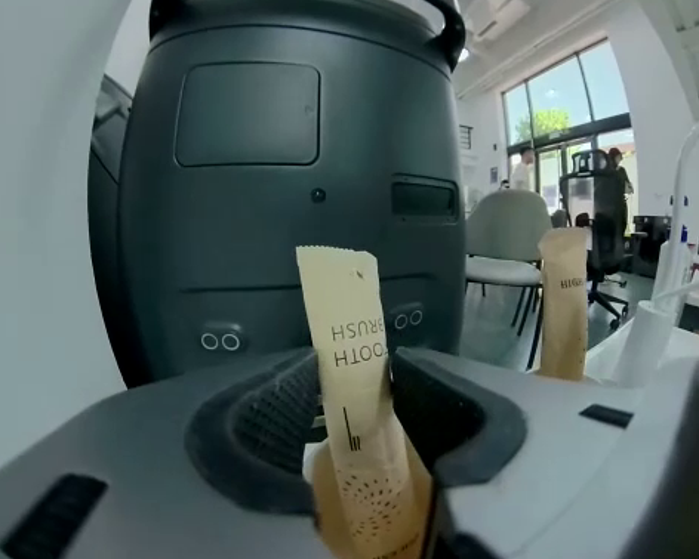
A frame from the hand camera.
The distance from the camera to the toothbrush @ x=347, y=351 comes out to 10.5 centimeters.
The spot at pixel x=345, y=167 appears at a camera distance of 22.2 centimeters.
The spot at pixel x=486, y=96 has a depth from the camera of 436.7 centimeters.
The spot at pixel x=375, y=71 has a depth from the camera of 20.2 centimeters.
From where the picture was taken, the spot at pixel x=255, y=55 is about 16.0 centimeters away.
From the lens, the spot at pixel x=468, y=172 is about 548.4 centimeters away.
